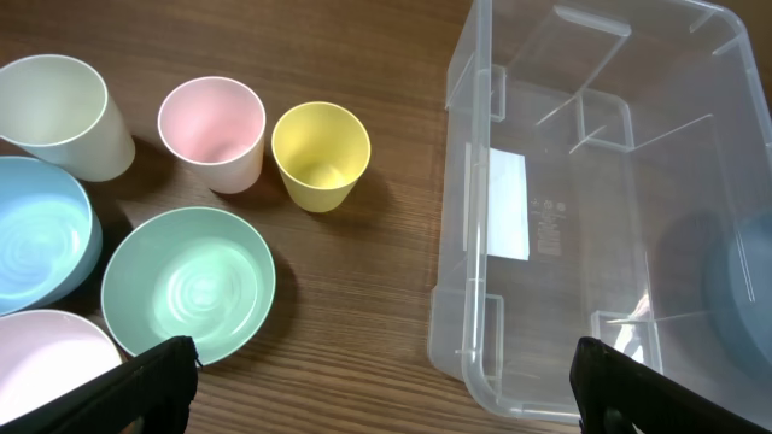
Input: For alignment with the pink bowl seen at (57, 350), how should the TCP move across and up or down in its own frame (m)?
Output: left by 0.245, then down by 0.144
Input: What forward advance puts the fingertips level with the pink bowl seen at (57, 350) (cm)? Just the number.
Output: 14.5
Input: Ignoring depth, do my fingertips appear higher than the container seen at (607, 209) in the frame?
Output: No.
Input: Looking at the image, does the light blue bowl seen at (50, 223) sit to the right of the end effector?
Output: No.
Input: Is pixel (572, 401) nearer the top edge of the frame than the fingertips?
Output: No.
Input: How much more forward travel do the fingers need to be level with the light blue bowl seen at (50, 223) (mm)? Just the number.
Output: 213
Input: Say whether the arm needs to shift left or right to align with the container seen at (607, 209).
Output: right
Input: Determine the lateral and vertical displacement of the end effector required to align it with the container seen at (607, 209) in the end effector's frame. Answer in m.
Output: right by 0.247, then down by 0.110
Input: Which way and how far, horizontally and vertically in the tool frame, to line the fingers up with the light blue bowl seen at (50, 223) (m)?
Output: left by 0.276, then down by 0.072
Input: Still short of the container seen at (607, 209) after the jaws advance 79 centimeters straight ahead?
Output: No.
